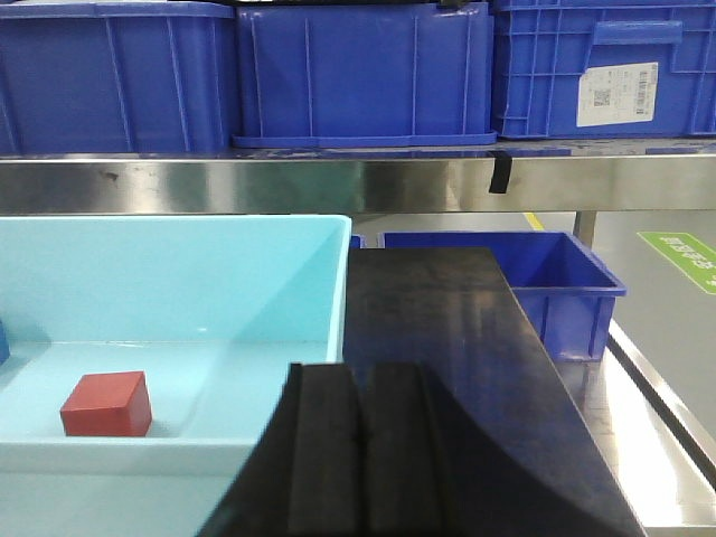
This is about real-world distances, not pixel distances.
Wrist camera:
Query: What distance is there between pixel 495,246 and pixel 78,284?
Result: 115.1 centimeters.
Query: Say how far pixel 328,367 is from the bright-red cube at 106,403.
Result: 24.3 centimeters.
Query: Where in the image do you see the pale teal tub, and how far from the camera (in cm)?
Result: 224,280, 41.7 centimeters
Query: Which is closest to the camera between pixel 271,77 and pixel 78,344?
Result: Pixel 78,344.
